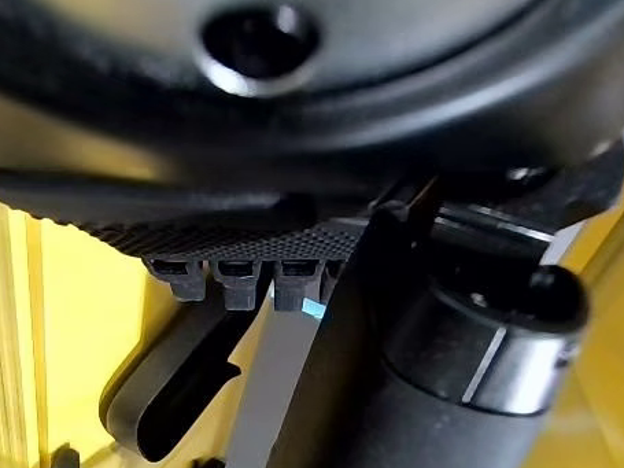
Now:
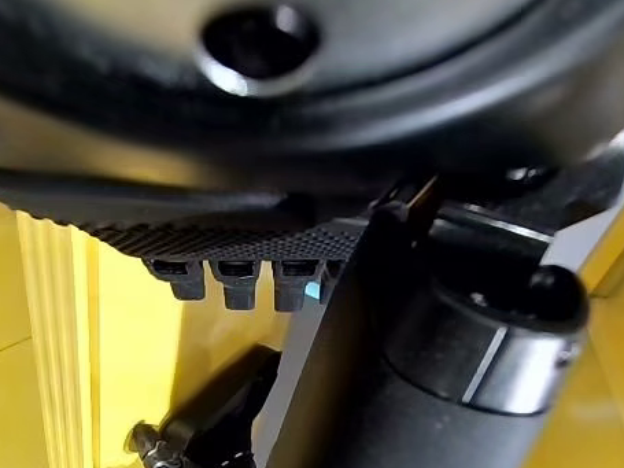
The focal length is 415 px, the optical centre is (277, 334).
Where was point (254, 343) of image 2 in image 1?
hidden
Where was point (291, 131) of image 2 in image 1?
on the gripper
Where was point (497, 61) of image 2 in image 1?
on the gripper
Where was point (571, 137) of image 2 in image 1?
on the gripper
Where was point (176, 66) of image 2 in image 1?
on the gripper
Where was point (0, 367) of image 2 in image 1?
out of view
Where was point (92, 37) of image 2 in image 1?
on the gripper
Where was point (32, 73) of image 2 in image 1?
on the gripper
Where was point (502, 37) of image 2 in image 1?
on the gripper
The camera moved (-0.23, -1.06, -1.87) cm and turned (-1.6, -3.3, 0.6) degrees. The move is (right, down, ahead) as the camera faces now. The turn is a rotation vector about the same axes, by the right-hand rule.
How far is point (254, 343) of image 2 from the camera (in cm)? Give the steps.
In image 1: hidden, so can't triangulate
Depth ≈ 54.0 cm
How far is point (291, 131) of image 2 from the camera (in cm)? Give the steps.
In image 1: it moves with the camera, so can't triangulate
Depth ≈ 4.6 cm
